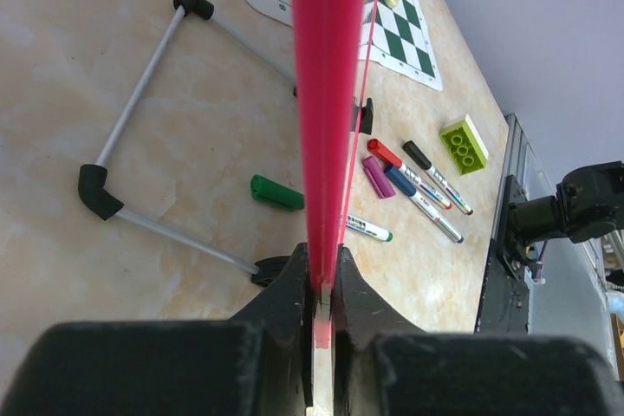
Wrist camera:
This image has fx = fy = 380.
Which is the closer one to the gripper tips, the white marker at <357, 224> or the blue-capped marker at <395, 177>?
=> The white marker
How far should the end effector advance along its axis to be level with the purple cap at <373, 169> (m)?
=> 0.159m
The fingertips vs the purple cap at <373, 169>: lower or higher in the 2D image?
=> Lower
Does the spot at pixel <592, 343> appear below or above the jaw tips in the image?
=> Below
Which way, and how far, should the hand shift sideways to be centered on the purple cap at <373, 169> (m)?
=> 0.045m to the right
